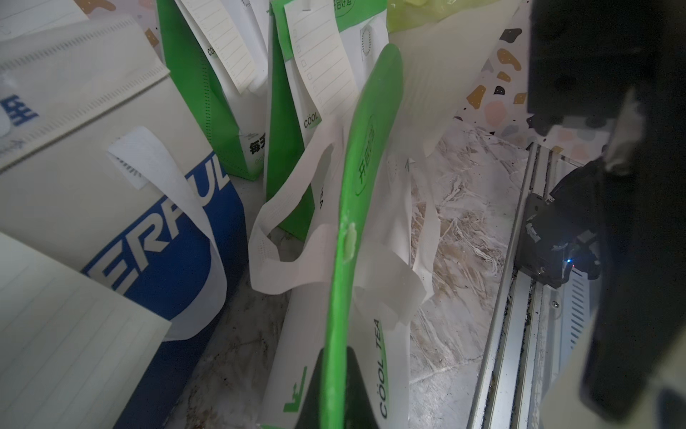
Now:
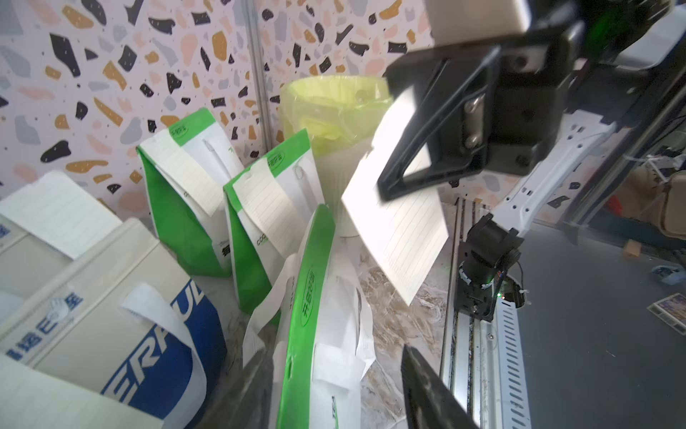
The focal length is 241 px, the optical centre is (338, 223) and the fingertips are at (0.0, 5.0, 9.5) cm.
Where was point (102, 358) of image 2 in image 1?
[86, 225]
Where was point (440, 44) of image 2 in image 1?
out of view
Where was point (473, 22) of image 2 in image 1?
out of view
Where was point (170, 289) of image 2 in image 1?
[185, 154]
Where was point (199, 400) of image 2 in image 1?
[216, 306]
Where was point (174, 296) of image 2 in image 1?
[191, 167]
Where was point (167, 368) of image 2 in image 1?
[178, 259]
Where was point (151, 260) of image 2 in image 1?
[157, 97]
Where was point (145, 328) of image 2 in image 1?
[148, 197]
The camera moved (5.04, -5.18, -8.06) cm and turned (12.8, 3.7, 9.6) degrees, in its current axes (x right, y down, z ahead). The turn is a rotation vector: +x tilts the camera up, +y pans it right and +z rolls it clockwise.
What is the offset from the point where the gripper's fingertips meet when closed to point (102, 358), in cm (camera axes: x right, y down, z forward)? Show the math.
Same point in image 1: (86, 225)
Lens distortion: small
Corrected for the turn = (86, 225) rotated by (-12.8, -3.7, -9.6) degrees = (46, 332)
Shift in x = 46 − 102 = -56 px
Pixels from centre = 46 − 338 = -292 px
Depth = (focal length × move right − pixels from centre × move ahead) ÷ shift = (241 × 5.04 − (-292) × (-8.06)) ÷ (-56) = (1214.64 − 2353.52) ÷ (-56) = -1138.88 ÷ (-56) = 20.3 cm
Right of the camera ≈ -20.0 cm
Down from the camera ≈ 10.6 cm
From the fingertips = (right, down, depth) − fingertips = (-20.0, 10.6, 20.3) − (0.0, 5.0, 9.5) = (-20.0, 5.6, 10.8) cm
If I closed now, would that point be between the fingertips? no
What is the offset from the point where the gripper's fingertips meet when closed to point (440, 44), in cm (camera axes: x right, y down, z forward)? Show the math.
Same point in image 1: out of view, so can't triangulate
Estimated depth ≈ 15.9 cm
Right of the camera ≈ 6.7 cm
Down from the camera ≈ -11.1 cm
From the fingertips = (right, down, depth) − fingertips = (6.7, -11.1, 15.9) − (0.0, 5.0, 9.5) = (6.7, -16.1, 6.4) cm
If I closed now, would that point be between the fingertips? no
